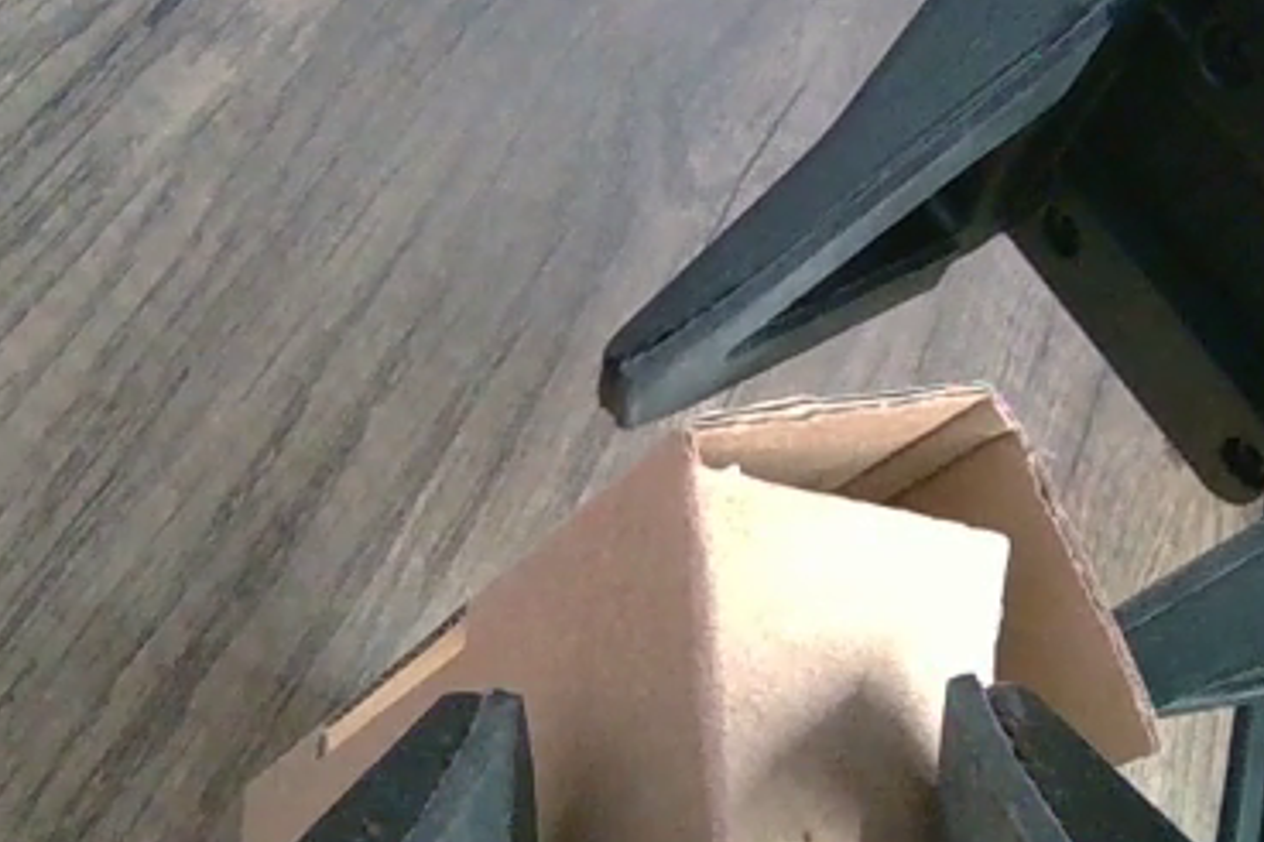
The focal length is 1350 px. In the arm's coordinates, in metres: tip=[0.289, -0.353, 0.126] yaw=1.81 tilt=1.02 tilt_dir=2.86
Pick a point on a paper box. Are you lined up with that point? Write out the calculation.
Paper box: pixel (731, 645)
Spot straight below the gripper: (734, 771)
Error right in the picture ≈ -0.010 m
Error up in the picture ≈ 0.007 m
Picture right, in the arm's axes = (cos(yaw), sin(yaw)) = (cos(1.81), sin(1.81)) = (-0.237, 0.972)
Picture up, in the arm's axes = (-sin(yaw), cos(yaw)) = (-0.972, -0.237)
Move = error right × picture right + error up × picture up = -0.010 × (-0.237, 0.972) + 0.007 × (-0.972, -0.237) = (-0.004, -0.011) m
Target = tip + move = (0.289, -0.353) + (-0.004, -0.011) = (0.285, -0.364) m
Length of the move = √((-0.004)² + (-0.011)²) = 0.012 m
Lined up (within 0.02 m)? 0.012 < 0.02, so yes
